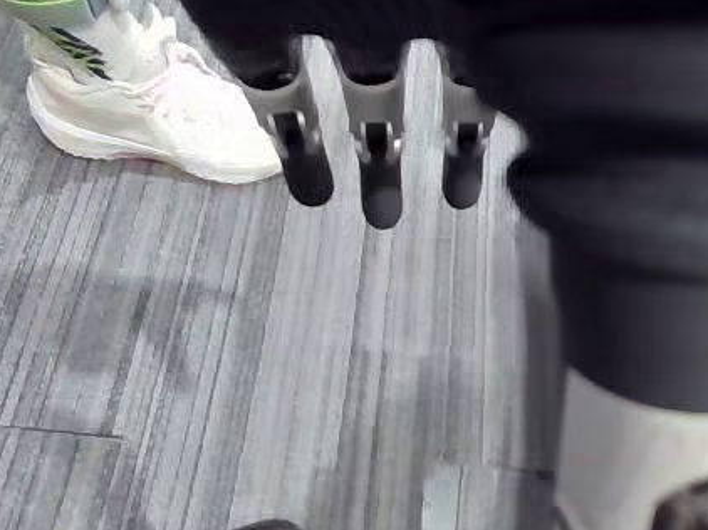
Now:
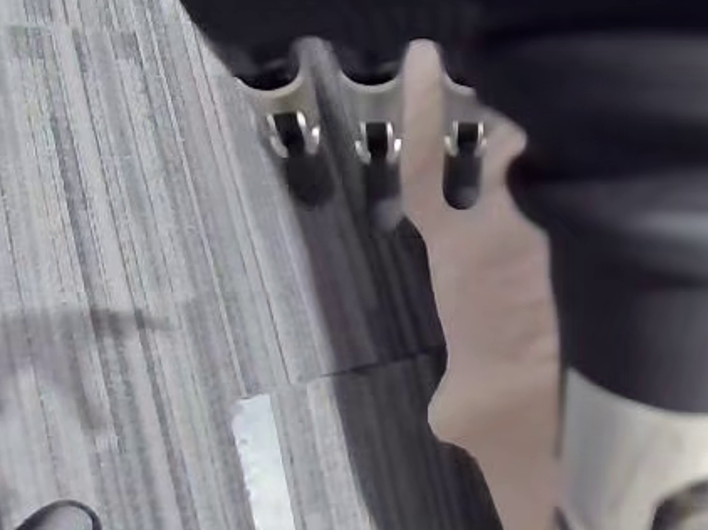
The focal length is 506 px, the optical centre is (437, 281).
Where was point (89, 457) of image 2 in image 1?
[312, 467]
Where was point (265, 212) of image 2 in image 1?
[502, 297]
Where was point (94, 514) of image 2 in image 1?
[300, 521]
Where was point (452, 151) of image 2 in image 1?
on the gripper
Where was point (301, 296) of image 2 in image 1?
[512, 383]
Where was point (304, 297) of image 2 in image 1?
[514, 386]
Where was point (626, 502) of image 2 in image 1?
on the gripper
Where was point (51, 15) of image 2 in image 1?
hidden
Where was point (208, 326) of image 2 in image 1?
[431, 384]
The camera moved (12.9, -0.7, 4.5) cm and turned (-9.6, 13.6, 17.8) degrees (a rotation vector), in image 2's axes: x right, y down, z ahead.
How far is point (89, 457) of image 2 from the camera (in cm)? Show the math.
In image 1: (312, 467)
Lens distortion: small
Corrected for the turn = (312, 467) rotated by (9.6, -13.6, -17.8) degrees = (241, 435)
Shift in x = 241 − 89 = 152 px
Pixels from centre = 241 − 437 = -196 px
Depth = (focal length × move right − pixels from centre × move ahead) ÷ shift = (506 × 12.9 − (-196) × 4.5) ÷ 152 = (6527.4 − (-882)) ÷ 152 = 7409.4 ÷ 152 = 48.7 cm
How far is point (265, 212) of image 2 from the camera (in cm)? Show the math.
In image 1: (502, 297)
Lens distortion: small
Corrected for the turn = (502, 297) rotated by (9.6, -13.6, -17.8) degrees = (372, 211)
Shift in x = 372 − 265 = 107 px
Pixels from centre = 372 − 437 = -65 px
Depth = (focal length × move right − pixels from centre × move ahead) ÷ shift = (506 × 12.9 − (-65) × 4.5) ÷ 107 = (6527.4 − (-292.5)) ÷ 107 = 6819.9 ÷ 107 = 63.7 cm
